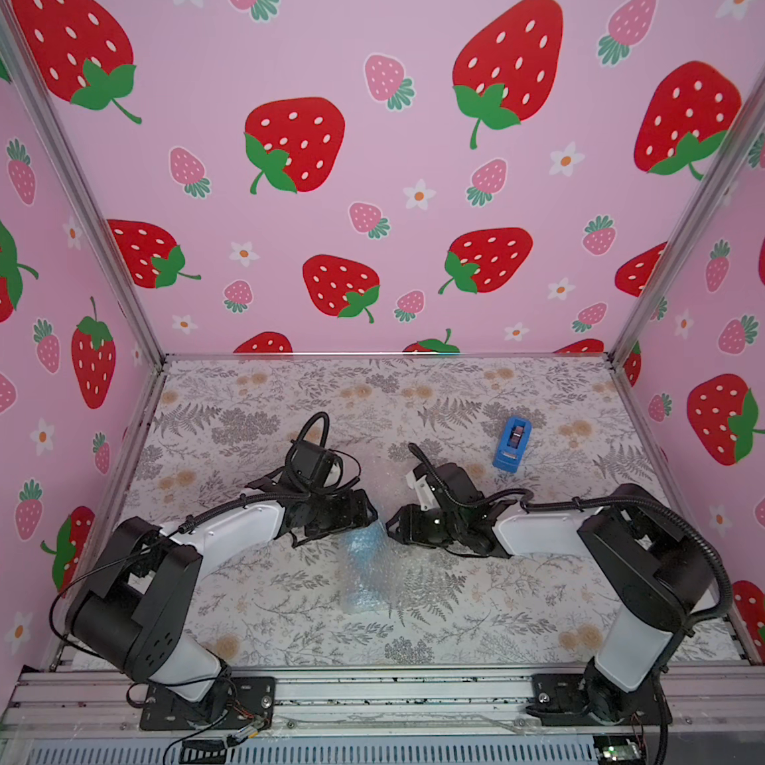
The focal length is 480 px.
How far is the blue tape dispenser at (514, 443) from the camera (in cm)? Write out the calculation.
Physical size ≈ 12.8 cm
Endpoints: (504, 470), (523, 416)
Size in the image = sqrt((523 - 504)^2 + (470 - 416)^2) = 57 px
Distance = focal length * physical size / size in the image = 480 * 12.8 / 57 = 107.8 cm
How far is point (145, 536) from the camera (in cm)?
47.6
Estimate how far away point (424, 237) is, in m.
1.024
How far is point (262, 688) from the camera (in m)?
0.765
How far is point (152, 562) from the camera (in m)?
0.499
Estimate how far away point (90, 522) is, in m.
0.985
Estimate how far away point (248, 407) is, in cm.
114.3
